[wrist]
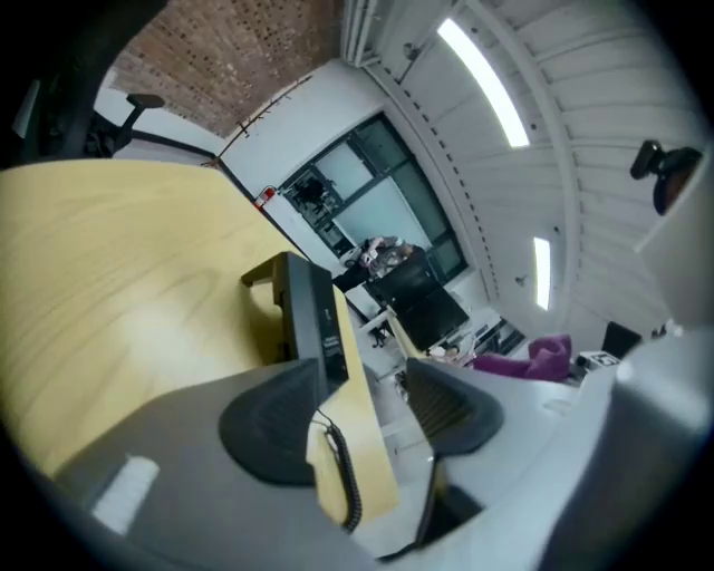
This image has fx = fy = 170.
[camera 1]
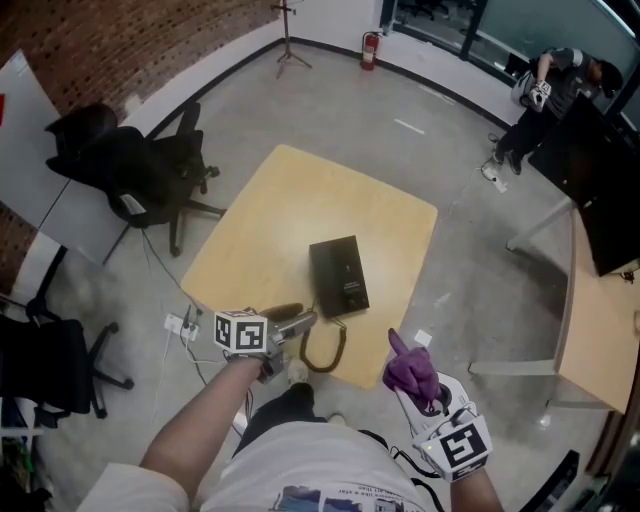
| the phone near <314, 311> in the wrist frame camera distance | 21 cm |
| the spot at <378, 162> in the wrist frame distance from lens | 235 cm |
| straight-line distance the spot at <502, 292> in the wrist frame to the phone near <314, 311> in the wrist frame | 429 cm |
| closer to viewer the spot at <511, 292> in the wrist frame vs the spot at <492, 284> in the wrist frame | the spot at <511, 292> in the wrist frame |
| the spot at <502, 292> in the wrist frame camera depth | 304 cm |
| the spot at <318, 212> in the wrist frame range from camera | 251 cm |
